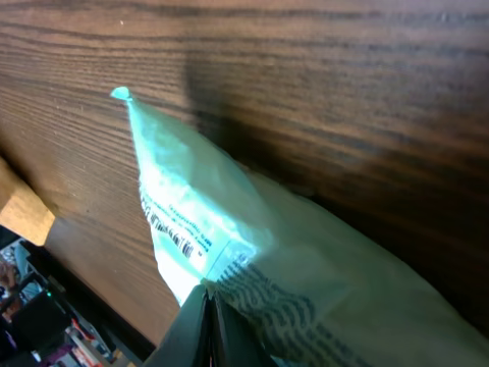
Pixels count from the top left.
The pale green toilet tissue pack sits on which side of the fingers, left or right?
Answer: right
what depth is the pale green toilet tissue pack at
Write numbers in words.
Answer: six centimetres
